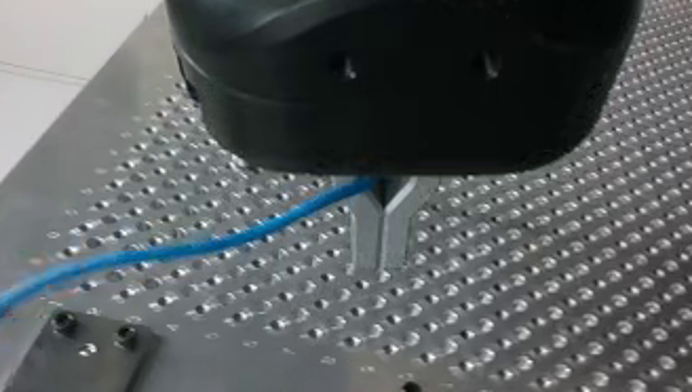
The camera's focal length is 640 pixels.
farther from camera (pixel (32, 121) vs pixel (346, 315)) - Pixel (32, 121).
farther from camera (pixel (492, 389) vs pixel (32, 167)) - Pixel (32, 167).
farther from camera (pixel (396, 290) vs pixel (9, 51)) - Pixel (9, 51).
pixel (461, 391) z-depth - 31.9 cm.
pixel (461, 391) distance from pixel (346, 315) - 7.0 cm.
